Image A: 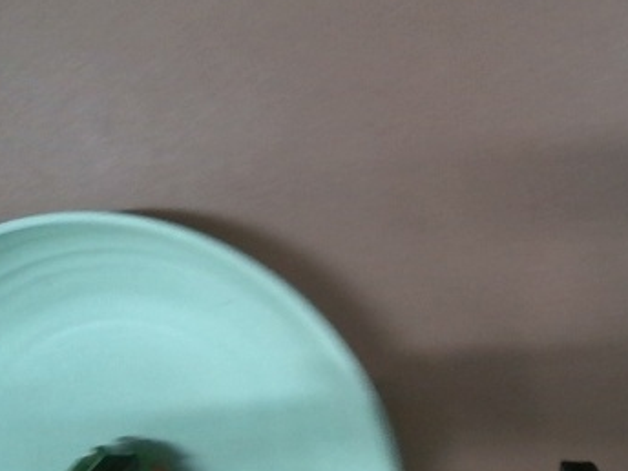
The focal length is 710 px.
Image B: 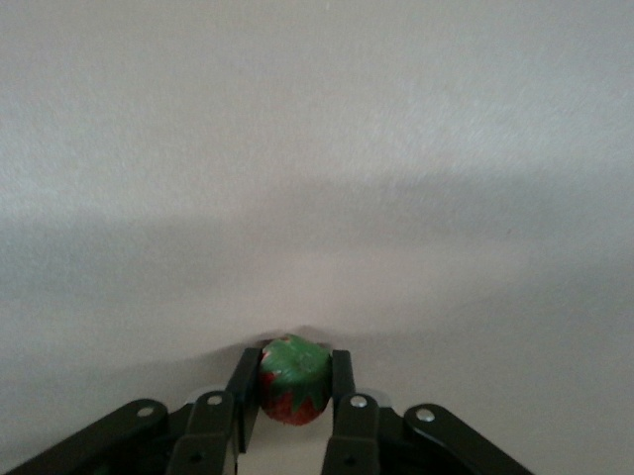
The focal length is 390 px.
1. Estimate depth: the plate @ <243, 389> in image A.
24.8 centimeters.
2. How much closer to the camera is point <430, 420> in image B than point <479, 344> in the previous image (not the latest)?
13.1 centimeters.
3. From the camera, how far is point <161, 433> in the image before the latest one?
25.5 centimeters.
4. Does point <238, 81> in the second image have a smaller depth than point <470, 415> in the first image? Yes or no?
Yes.
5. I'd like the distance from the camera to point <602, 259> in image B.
17.8 centimeters.
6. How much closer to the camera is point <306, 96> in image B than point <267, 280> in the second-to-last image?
6.5 centimeters.
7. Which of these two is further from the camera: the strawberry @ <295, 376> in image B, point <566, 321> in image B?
Point <566, 321> in image B.
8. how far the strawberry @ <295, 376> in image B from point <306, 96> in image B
10.8 centimeters.
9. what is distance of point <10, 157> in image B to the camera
14.3 centimeters.
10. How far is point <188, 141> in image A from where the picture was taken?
24.6 centimeters.
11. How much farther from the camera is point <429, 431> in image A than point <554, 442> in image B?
5.8 centimeters.
